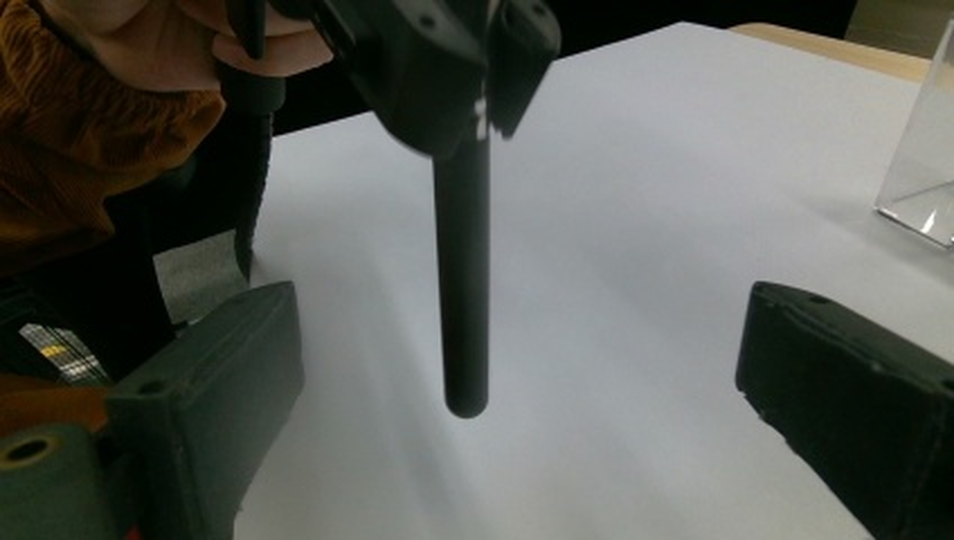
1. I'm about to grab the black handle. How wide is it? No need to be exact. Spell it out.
Eleven millimetres
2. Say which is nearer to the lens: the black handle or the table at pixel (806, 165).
The black handle
